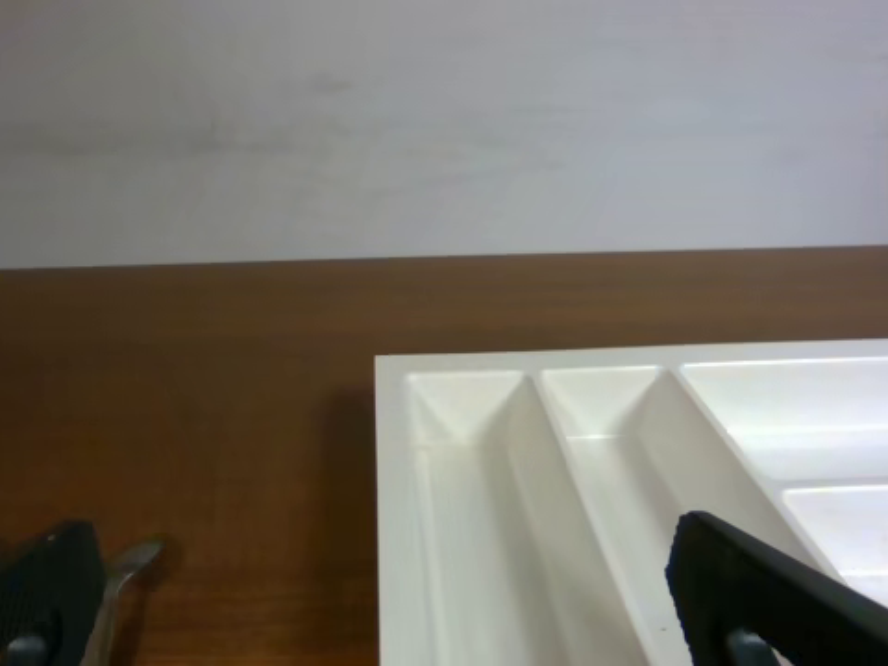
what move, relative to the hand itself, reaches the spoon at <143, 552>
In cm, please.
12.3 cm to the left / 15.5 cm down / 14.7 cm forward
